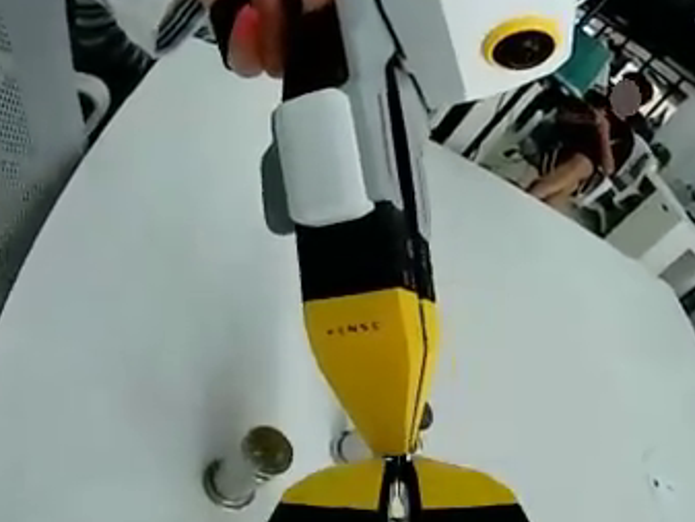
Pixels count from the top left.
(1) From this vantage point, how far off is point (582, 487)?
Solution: approx. 294 mm
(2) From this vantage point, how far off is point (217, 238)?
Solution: approx. 284 mm
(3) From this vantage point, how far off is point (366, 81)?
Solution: approx. 106 mm
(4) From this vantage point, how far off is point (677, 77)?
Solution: approx. 4110 mm
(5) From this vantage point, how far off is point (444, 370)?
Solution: approx. 309 mm
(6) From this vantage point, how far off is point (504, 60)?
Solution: approx. 133 mm
